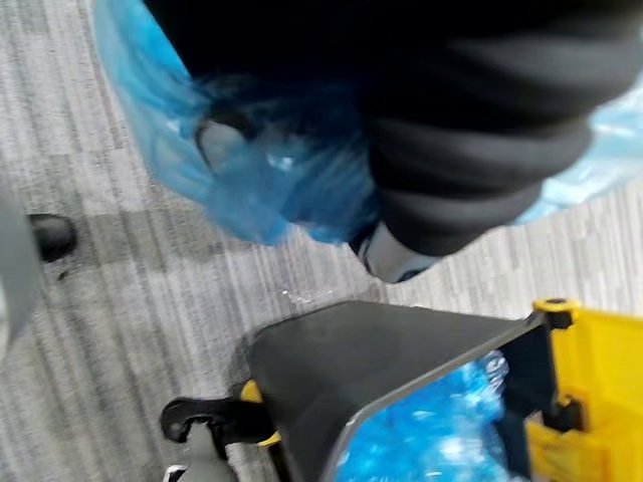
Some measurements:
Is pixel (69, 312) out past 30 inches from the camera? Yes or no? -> no
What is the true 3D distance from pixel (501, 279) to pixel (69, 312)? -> Straight line: 39.7 inches.
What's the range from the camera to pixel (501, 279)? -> 35.7 inches.
